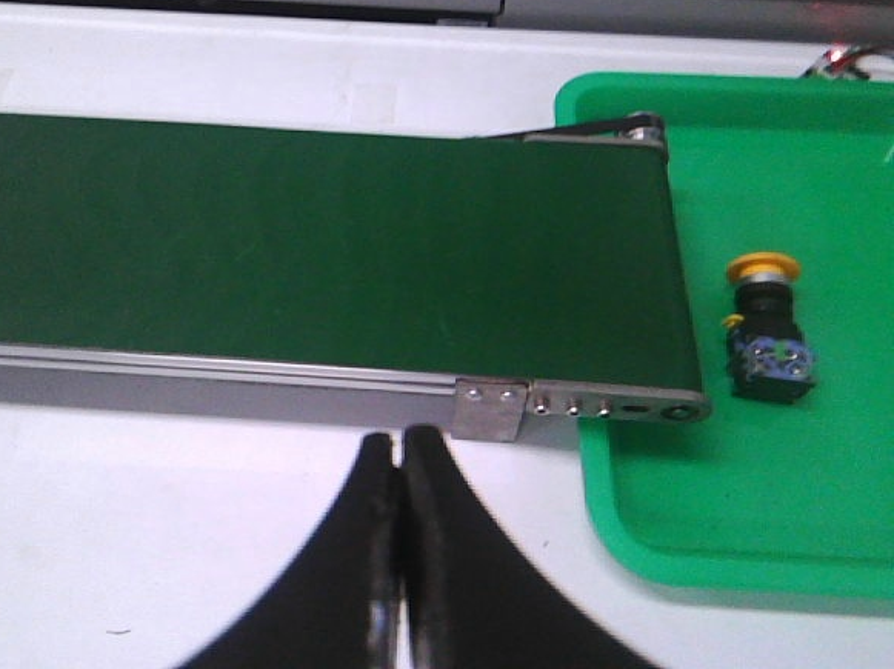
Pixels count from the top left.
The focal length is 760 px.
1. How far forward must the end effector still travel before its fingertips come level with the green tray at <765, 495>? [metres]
0.22m
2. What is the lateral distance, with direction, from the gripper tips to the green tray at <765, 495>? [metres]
right 0.18m
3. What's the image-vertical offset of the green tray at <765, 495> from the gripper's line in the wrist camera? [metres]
down 0.16m
